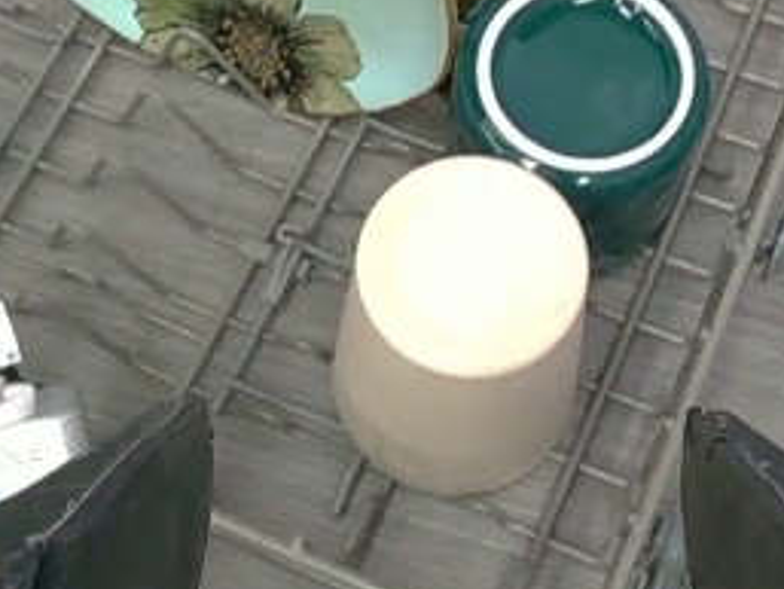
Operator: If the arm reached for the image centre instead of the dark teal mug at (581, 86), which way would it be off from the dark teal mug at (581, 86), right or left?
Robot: left
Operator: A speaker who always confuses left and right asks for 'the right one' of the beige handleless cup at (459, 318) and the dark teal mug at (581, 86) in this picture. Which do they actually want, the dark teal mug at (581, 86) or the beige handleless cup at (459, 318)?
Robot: the beige handleless cup
